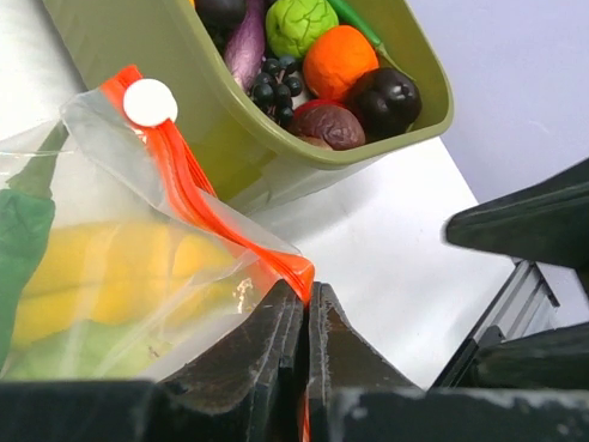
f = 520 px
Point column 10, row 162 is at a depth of 0.347 meters.
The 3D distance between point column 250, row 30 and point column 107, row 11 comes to 0.168 meters.
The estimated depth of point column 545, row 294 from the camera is 0.803 meters.
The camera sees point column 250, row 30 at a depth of 0.492 meters.
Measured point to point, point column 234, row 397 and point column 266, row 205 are 0.352 meters apart.
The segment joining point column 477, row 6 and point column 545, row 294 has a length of 0.454 meters.
